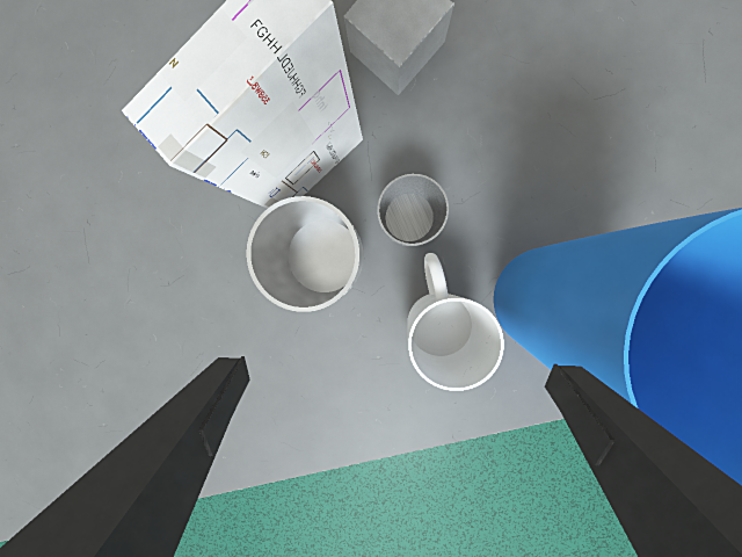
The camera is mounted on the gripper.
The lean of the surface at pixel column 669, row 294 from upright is 3°.
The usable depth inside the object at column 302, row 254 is 3 in.
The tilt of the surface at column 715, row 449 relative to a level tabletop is 88°.
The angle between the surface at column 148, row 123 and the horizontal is 0°.
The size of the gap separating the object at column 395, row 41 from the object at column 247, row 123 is 2 in.
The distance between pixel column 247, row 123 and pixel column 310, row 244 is 6 in.
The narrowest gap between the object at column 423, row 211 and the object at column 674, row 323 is 3 in.
